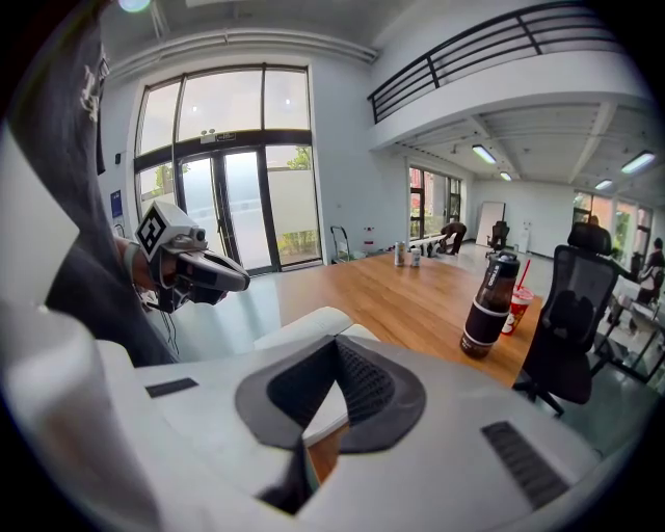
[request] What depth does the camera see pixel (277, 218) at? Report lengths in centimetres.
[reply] 291.3 centimetres.
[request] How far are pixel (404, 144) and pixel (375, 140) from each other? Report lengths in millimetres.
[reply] 1071 millimetres.
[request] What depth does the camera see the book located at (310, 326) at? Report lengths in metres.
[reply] 0.425 metres.
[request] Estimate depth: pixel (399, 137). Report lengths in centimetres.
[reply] 226.3 centimetres.
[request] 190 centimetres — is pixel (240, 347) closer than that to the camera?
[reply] Yes.
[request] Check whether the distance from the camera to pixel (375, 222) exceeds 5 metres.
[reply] No.
